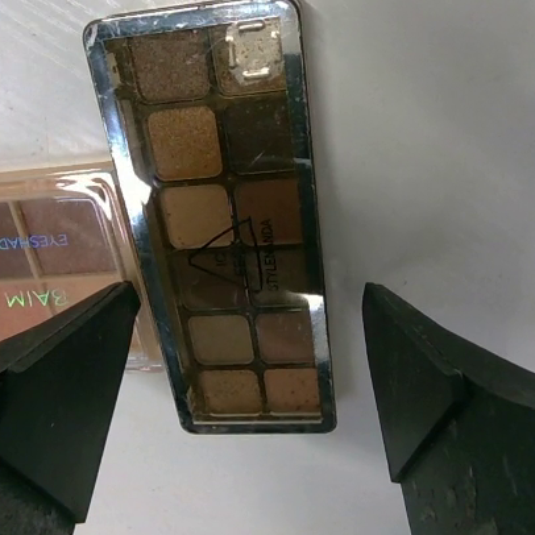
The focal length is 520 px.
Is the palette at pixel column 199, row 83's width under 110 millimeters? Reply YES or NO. YES
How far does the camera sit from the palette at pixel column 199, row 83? 127 millimeters
